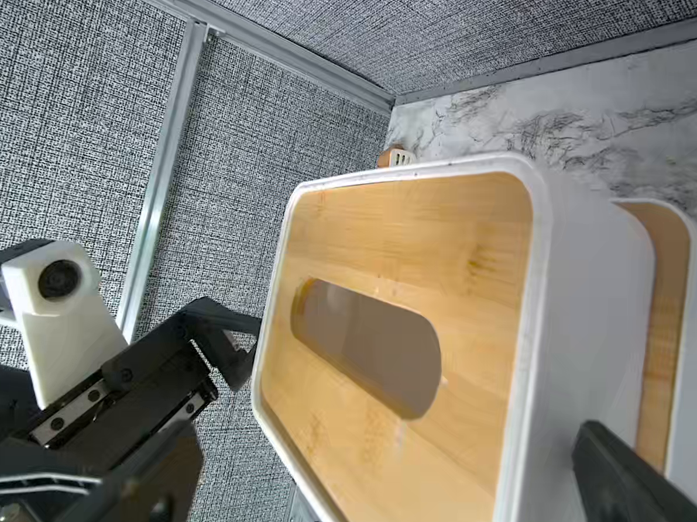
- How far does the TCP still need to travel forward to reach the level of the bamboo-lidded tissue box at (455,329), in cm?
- Looks like 2.8cm.
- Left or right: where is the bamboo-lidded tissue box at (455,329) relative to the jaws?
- I'd say right.
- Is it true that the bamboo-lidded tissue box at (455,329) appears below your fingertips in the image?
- No.
